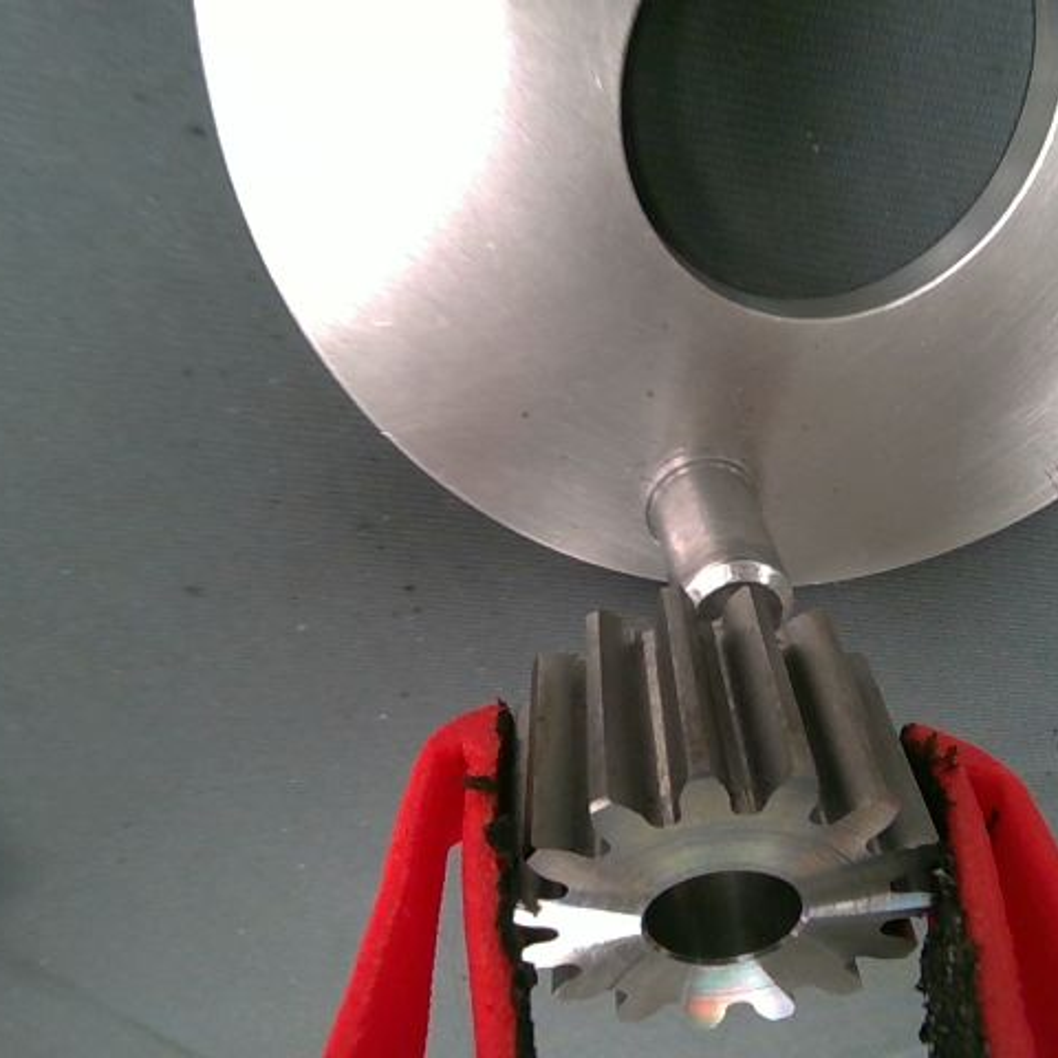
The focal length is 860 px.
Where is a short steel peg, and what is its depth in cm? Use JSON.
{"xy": [713, 532], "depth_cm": 10.9}
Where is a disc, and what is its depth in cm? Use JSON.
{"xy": [472, 287], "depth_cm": 10.3}
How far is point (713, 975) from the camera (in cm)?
8.6
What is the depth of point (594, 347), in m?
0.109
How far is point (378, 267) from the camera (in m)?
0.100
